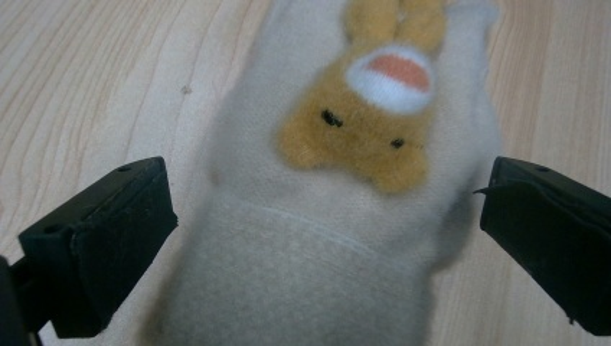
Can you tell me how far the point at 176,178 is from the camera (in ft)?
0.398

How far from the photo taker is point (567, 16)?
166mm

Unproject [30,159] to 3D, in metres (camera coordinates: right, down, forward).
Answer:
(-0.104, -0.005, 0.118)

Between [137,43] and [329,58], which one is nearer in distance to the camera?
[329,58]

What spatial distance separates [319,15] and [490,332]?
0.436ft

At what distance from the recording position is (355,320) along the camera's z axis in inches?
3.04

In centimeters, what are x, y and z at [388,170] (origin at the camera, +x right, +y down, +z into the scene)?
(2.2, -0.1, 8.2)

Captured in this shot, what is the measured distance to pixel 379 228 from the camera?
8.2cm

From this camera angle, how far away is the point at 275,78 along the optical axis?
9.6 centimetres

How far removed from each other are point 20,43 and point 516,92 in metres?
0.222

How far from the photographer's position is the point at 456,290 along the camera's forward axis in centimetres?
12.1

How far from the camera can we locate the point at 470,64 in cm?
10.3

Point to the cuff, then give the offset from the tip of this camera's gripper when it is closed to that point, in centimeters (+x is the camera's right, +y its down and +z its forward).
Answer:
(303, 265), offset (-1.0, 2.1, -3.4)

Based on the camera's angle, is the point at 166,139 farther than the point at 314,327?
Yes

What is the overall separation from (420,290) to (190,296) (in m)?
0.060

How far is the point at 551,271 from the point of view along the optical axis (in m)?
0.068

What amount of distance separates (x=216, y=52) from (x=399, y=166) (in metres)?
0.100

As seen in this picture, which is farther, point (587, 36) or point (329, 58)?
point (587, 36)
